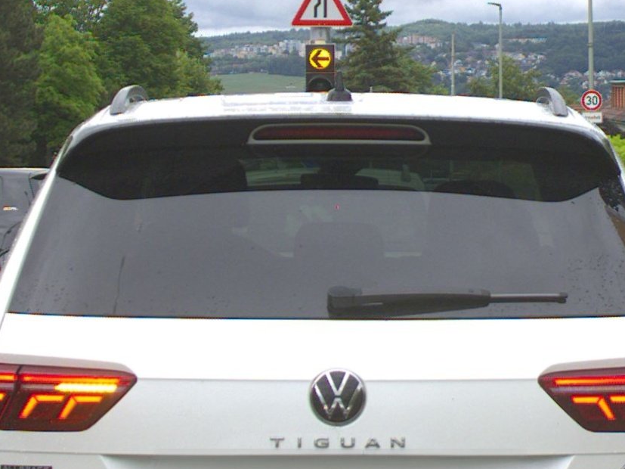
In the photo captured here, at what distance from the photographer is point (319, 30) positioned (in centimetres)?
3398

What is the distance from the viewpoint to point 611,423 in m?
4.95

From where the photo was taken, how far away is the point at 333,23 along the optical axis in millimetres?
33965

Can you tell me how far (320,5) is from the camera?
110ft

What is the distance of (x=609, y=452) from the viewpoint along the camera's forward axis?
195 inches
